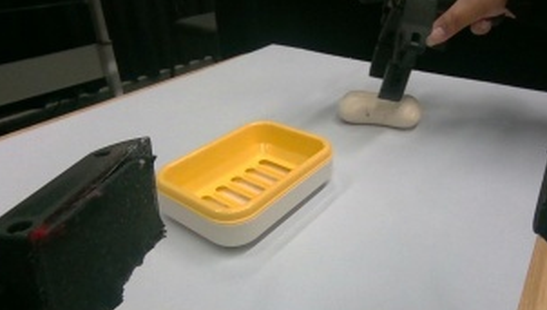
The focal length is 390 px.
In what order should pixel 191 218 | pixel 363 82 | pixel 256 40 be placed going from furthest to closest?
pixel 256 40, pixel 363 82, pixel 191 218

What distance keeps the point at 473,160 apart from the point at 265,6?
2.911 ft

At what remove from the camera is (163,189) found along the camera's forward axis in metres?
0.291

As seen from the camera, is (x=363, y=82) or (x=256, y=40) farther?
(x=256, y=40)

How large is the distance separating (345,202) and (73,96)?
7.477 feet

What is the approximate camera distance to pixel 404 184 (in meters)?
0.338

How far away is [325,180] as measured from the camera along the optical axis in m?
0.328

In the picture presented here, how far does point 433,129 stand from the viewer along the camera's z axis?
1.392 ft

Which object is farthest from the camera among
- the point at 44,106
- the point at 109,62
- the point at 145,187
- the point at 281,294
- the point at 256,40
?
the point at 44,106

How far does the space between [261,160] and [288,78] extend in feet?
0.854

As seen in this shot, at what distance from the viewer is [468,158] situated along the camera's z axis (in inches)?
14.46

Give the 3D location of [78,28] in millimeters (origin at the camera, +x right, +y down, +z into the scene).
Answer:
(-1003, -660, 2108)

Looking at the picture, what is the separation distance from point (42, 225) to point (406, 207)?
0.287 metres

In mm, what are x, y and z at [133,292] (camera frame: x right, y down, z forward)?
(-86, 85, 255)

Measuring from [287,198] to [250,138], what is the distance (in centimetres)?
9.8

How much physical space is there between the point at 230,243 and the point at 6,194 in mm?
223

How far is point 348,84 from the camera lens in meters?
0.562

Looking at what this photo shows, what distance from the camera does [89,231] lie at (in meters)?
0.073

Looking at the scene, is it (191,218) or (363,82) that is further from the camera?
(363,82)

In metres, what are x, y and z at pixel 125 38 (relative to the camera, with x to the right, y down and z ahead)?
(-0.835, -0.664, 2.302)

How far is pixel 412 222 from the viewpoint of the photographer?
293 millimetres

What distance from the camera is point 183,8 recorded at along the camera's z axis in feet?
8.020

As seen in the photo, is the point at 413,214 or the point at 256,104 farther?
the point at 256,104
